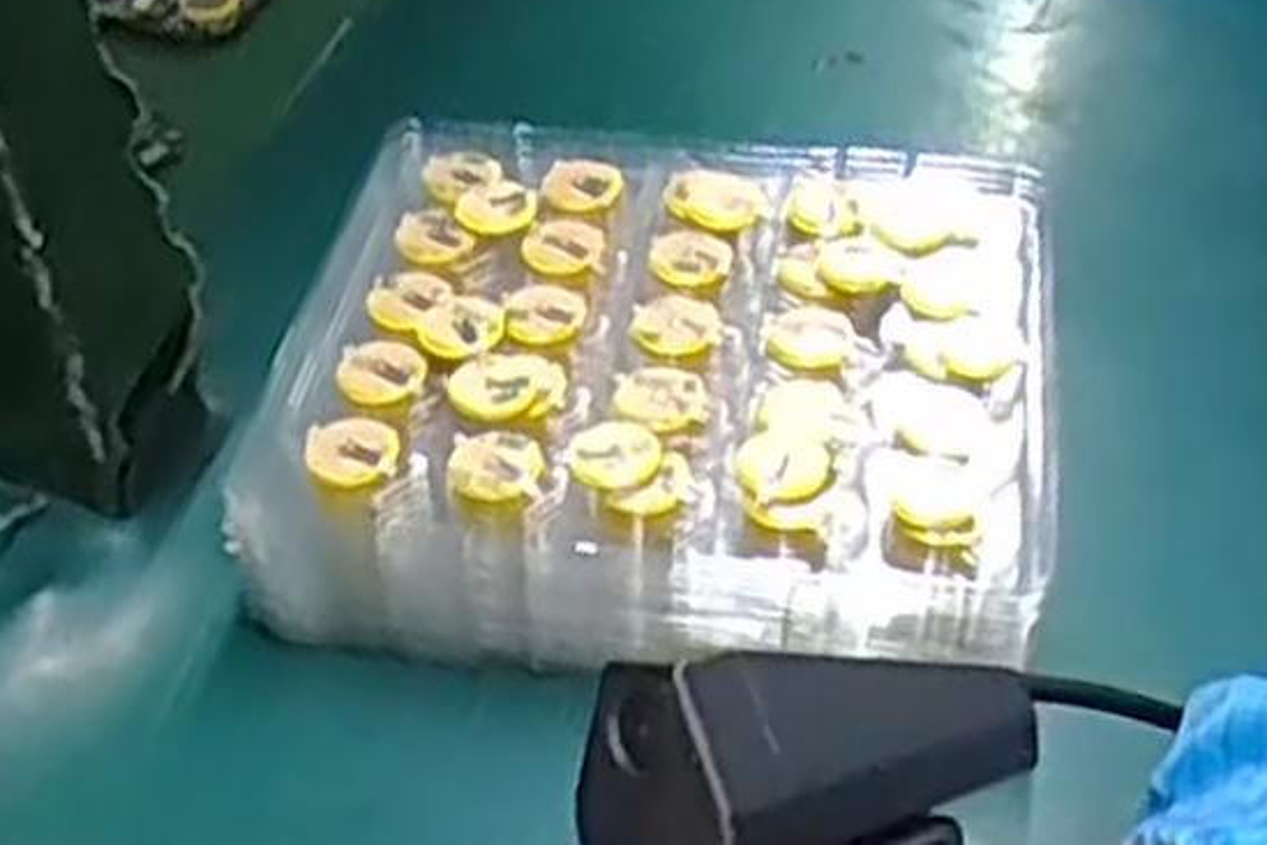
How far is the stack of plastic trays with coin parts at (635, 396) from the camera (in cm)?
42.5
